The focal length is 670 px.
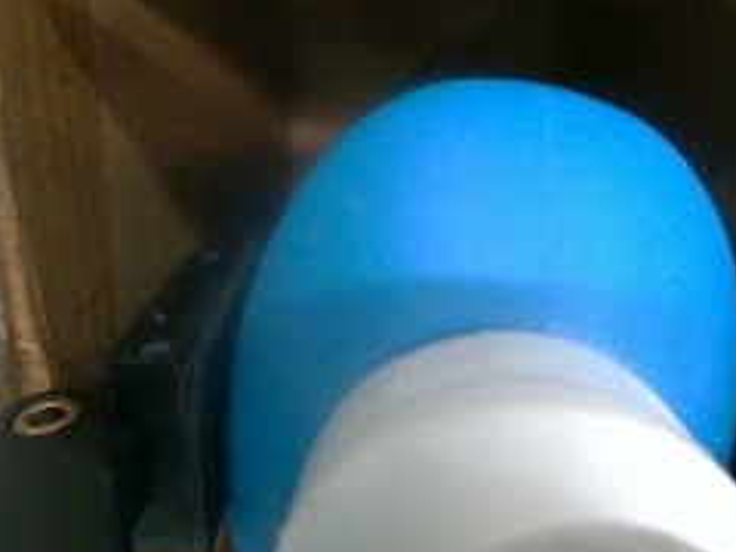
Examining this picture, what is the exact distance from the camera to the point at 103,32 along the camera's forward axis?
0.075 m

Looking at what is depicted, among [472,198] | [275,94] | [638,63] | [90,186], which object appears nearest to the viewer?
[472,198]

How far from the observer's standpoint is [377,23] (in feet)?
0.672

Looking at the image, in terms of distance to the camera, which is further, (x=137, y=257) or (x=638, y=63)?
(x=638, y=63)

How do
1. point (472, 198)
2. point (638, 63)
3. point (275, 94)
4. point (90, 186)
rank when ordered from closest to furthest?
point (472, 198) → point (90, 186) → point (638, 63) → point (275, 94)

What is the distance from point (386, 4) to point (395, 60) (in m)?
0.017

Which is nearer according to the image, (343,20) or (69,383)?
(69,383)

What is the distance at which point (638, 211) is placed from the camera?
0.067 m

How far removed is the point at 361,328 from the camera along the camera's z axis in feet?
0.221

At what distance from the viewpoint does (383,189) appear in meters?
0.067

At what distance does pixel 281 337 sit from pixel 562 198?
0.032 metres

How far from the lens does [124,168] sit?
82 mm

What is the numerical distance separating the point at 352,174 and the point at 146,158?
34mm

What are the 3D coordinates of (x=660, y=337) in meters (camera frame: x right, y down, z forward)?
(0.030, 0.006, 0.067)

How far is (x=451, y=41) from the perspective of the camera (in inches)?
8.04

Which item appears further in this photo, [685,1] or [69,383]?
[685,1]

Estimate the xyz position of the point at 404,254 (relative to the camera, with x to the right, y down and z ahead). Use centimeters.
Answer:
(0.4, -0.2, 6.6)

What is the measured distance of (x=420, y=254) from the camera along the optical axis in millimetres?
65

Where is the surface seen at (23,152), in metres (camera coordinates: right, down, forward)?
(-0.037, -0.013, 0.071)

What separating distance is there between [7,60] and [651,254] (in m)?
0.069

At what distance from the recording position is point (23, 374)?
6.5 cm

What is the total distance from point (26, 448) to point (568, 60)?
7.27 inches

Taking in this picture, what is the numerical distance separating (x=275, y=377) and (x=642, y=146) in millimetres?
46
